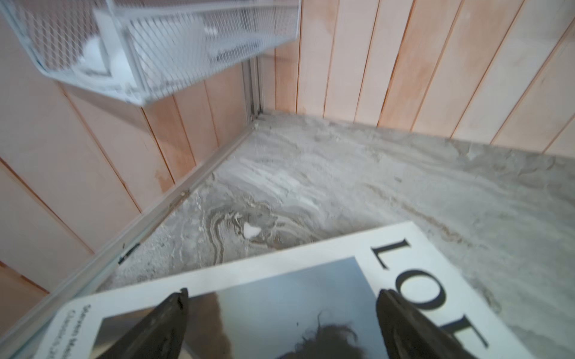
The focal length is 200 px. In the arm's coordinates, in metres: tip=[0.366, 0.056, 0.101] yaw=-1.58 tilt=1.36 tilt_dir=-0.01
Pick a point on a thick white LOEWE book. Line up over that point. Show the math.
Thick white LOEWE book: at (266, 304)
Where the gripper would land: (283, 327)
Offset right in the picture ≈ -0.011 m
Offset up in the picture ≈ 0.012 m
Picture right, in the arm's axes = (cos(yaw), sin(yaw)) = (cos(-1.58), sin(-1.58)) = (-0.009, -1.000)
Picture up, in the arm's axes = (-sin(yaw), cos(yaw)) = (1.000, -0.009)
Move = offset right × picture right + offset up × picture up = -0.011 × (-0.009, -1.000) + 0.012 × (1.000, -0.009) = (0.012, 0.011) m
Target = tip + move = (0.366, 0.056) + (0.012, 0.011) = (0.378, 0.067) m
Length of the move = √(0.012² + 0.011²) = 0.016 m
Lined up before moving (within 0.02 m)? 0.016 < 0.02, so yes
